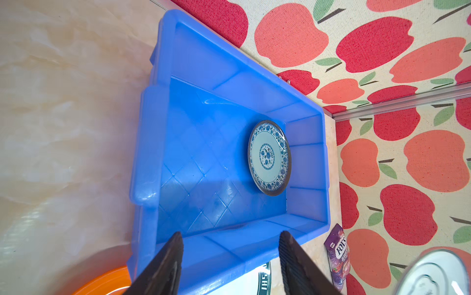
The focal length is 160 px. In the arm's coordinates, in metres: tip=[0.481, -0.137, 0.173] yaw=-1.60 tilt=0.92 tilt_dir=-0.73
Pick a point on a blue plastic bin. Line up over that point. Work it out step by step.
Blue plastic bin: at (211, 93)
Going straight down, the gripper lands at: (152, 205)
Offset right in the image ≈ 0.076 m
Offset up in the image ≈ 0.161 m
Image right, in the arm's axes = (cos(yaw), sin(yaw)) = (cos(-1.60), sin(-1.60)) = (-0.029, -1.000)
Image up, in the arm's axes = (-sin(yaw), cos(yaw)) = (1.000, -0.029)
Move = offset right × image right + offset up × image up = 0.076 × (-0.029, -1.000) + 0.161 × (1.000, -0.029) = (0.159, -0.081) m
New position = tip + move = (0.481, -0.137) + (0.159, -0.081) = (0.640, -0.218) m
Length of the move = √(0.159² + (-0.081)²) = 0.178 m
Already lined up (within 0.02 m)? 0.178 ≥ 0.02, so no
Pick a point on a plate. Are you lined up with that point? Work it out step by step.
Plate: at (268, 146)
Going straight down, the gripper lands at: (152, 205)
Offset right in the image ≈ 0.230 m
Offset up in the image ≈ 0.093 m
Image right, in the arm's axes = (cos(yaw), sin(yaw)) = (cos(-1.60), sin(-1.60)) = (-0.029, -1.000)
Image up, in the arm's axes = (-sin(yaw), cos(yaw)) = (1.000, -0.029)
Move = offset right × image right + offset up × image up = 0.230 × (-0.029, -1.000) + 0.093 × (1.000, -0.029) = (0.086, -0.233) m
New position = tip + move = (0.481, -0.137) + (0.086, -0.233) = (0.567, -0.370) m
Length of the move = √(0.086² + (-0.233)²) = 0.248 m
Lined up (within 0.02 m)? 0.248 ≥ 0.02, so no
